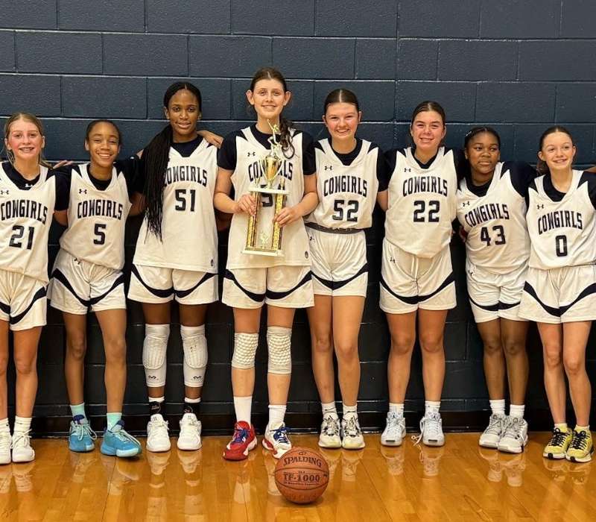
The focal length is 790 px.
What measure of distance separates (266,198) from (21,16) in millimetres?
1460

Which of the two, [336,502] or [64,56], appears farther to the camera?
[64,56]

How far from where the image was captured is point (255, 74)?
12.2 ft

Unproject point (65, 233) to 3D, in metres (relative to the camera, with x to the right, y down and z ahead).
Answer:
(-1.07, -0.12, 3.61)

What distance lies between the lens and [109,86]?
3764 millimetres

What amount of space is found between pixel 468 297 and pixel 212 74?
1689 millimetres

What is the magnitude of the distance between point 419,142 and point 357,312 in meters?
0.84

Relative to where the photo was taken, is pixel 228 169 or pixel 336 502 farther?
pixel 228 169

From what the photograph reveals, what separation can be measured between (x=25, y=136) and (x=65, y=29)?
650 mm

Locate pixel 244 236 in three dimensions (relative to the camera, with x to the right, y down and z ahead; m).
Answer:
(-0.24, -0.11, 3.51)

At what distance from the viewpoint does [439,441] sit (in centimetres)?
373

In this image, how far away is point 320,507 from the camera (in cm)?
296

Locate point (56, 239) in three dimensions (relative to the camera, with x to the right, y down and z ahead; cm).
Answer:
(-117, -10, 379)

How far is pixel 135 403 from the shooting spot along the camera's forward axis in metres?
3.92

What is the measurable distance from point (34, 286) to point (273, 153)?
47.1 inches

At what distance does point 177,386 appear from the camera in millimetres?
3934

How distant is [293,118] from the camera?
3869 mm

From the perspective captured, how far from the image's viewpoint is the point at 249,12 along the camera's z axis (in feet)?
12.4

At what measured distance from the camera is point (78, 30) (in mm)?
3719

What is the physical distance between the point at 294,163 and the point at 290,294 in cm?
59
